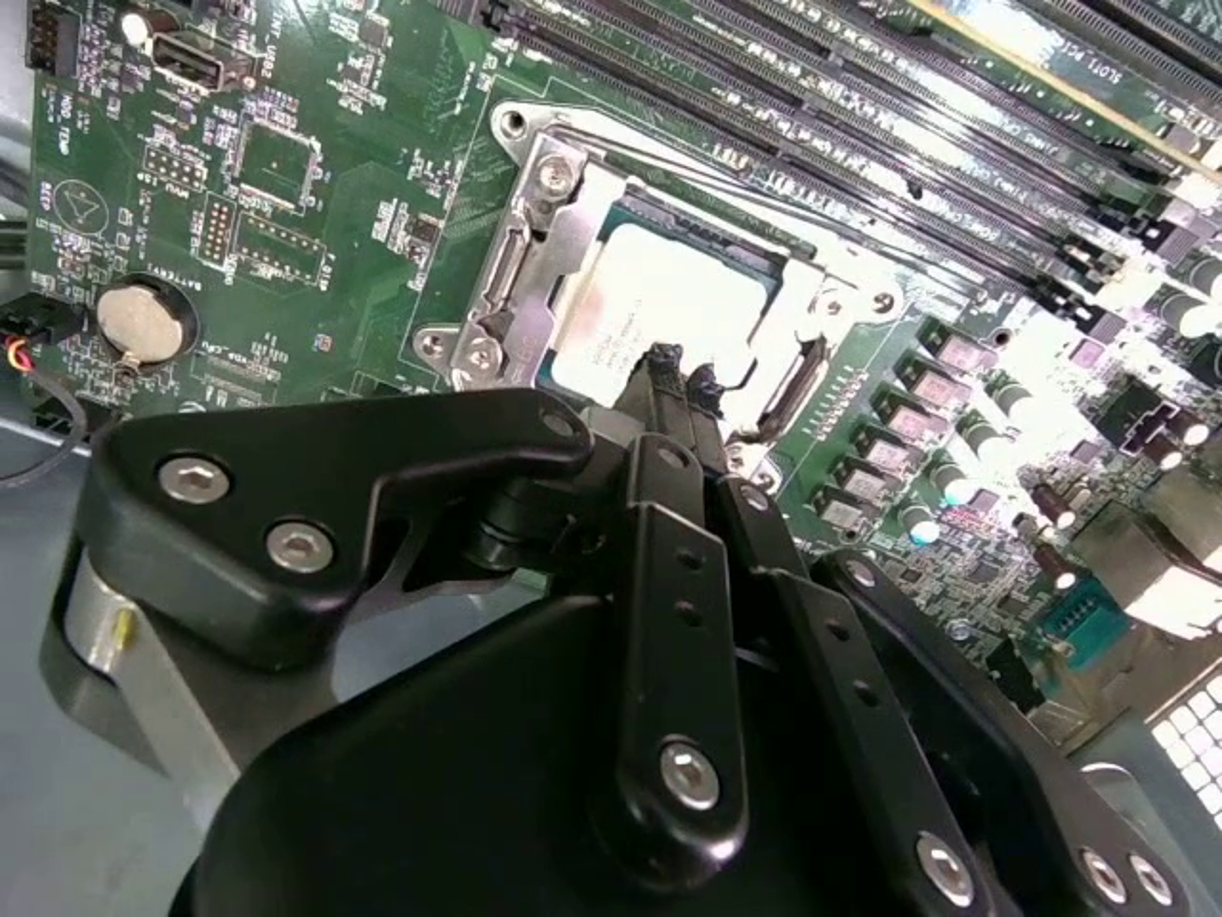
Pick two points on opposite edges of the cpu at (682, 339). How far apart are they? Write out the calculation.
True span ≈ 4.4 cm
Opposite edges: (574, 294), (746, 367)
Apparent span = √((746 - 574)² + (367 - 294)²) = 187 px
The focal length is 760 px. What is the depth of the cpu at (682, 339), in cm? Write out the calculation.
Depth = focal length × true span / apparent span = 760 × 4.4 / 187 = 17.9 cm
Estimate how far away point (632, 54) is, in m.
0.152
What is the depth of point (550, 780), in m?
0.065
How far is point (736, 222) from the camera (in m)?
0.170
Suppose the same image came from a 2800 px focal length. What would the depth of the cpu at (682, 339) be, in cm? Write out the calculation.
Depth = focal length × true span / apparent span = 2800 × 4.4 / 187 = 65.9 cm
